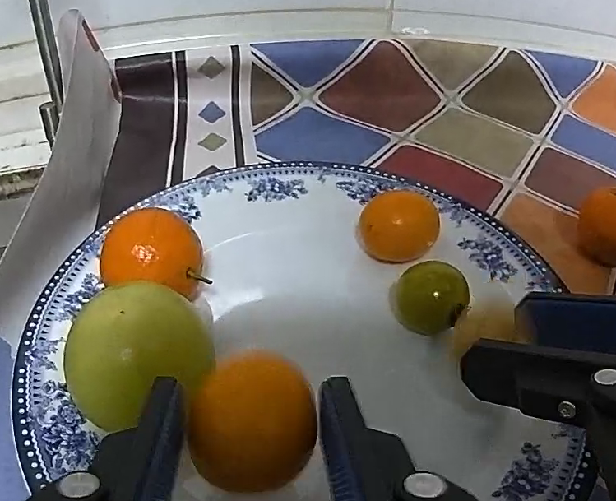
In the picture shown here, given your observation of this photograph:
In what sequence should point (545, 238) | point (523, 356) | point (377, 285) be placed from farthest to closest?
point (545, 238), point (377, 285), point (523, 356)

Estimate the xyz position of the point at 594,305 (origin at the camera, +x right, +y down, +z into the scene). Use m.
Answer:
(0.091, 0.016, 0.140)

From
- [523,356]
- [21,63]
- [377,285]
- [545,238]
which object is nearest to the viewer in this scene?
[523,356]

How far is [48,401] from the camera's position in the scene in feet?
0.492

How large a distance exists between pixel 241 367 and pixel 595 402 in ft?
0.273

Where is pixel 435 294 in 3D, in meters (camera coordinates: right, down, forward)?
(0.047, 0.016, 0.183)

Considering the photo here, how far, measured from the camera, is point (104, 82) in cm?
28.1

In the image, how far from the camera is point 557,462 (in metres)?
0.143

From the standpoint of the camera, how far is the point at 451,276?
0.614 feet

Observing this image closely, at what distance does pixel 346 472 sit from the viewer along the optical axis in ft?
0.286

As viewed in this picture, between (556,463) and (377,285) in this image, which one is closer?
(556,463)

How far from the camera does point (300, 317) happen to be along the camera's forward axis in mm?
199

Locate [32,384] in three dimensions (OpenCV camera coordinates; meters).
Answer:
(-0.095, 0.047, 0.153)

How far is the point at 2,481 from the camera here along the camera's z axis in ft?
0.435

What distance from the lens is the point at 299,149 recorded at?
29.8cm

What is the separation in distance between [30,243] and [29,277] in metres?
0.014

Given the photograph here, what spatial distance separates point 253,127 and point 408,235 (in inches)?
5.89

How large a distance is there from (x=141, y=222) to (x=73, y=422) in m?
0.076

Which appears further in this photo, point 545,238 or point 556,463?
point 545,238

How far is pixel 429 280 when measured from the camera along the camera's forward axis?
0.185 meters

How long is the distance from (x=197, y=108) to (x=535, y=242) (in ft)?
0.745

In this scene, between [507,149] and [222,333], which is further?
[507,149]

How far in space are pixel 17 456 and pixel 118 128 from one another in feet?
0.726
